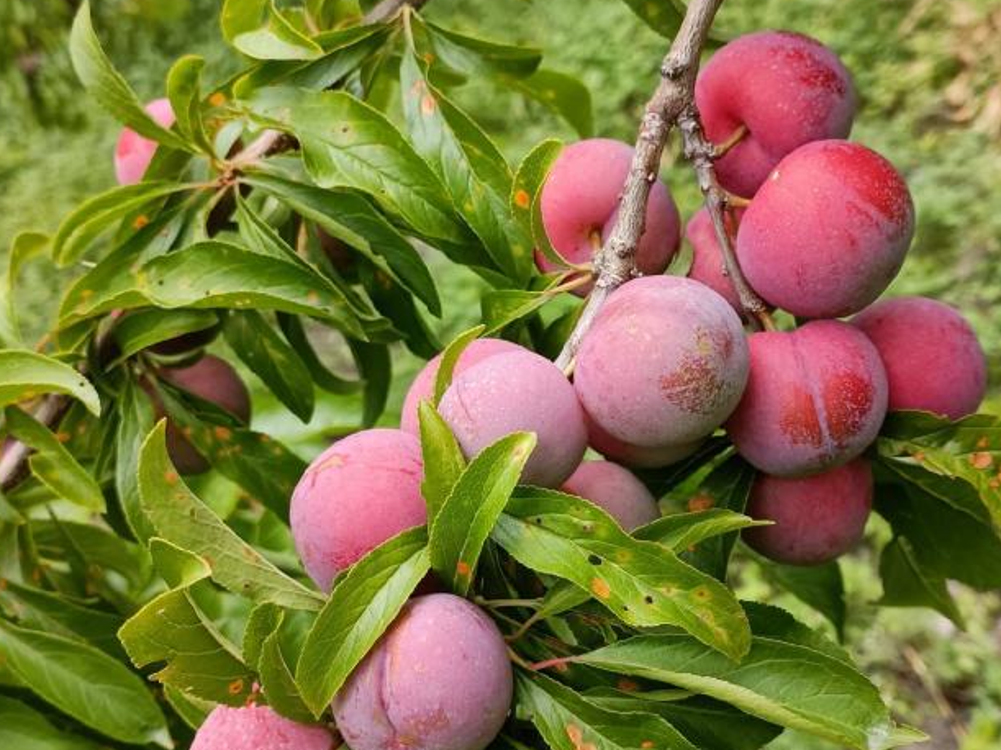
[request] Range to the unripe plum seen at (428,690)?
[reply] ~400 millimeters
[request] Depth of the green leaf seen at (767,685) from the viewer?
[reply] ~411 millimeters
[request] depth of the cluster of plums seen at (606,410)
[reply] ~439 millimeters
